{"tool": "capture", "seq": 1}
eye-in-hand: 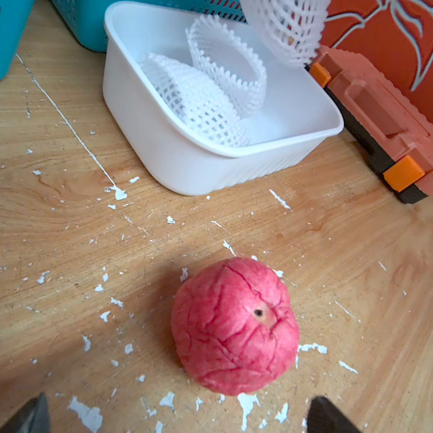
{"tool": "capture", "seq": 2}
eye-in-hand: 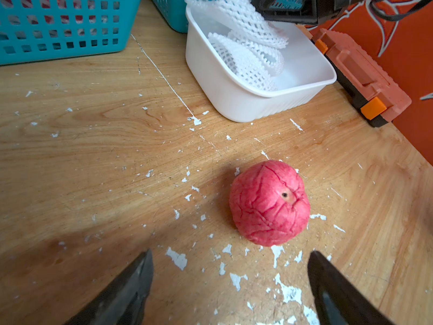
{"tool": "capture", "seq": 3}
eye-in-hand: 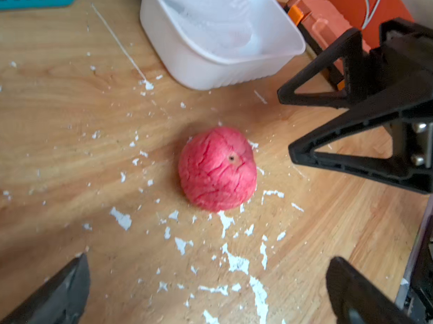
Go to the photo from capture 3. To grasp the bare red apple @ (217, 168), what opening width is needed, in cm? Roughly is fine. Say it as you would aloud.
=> seven centimetres
